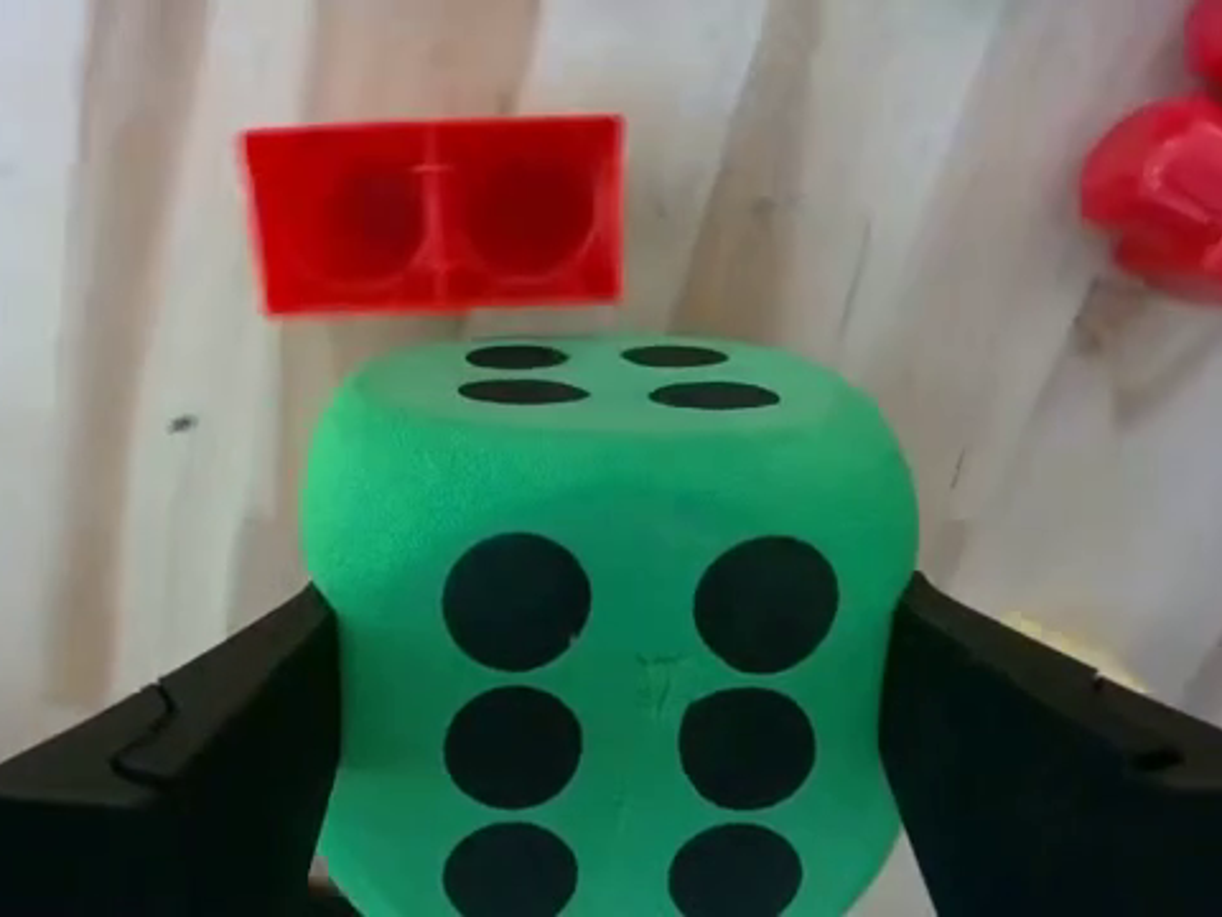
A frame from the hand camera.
How broad is the red brick, in cm?
about 3.1 centimeters

how far the green dotted die at (607,635) from the red brick at (436,210)
(in cm)
about 8.3 centimeters

wondering how long the red brick is
(in cm)
about 6.3 centimeters

Looking at this photo, what's the depth of the green dotted die, in cm?
about 8.8 centimeters

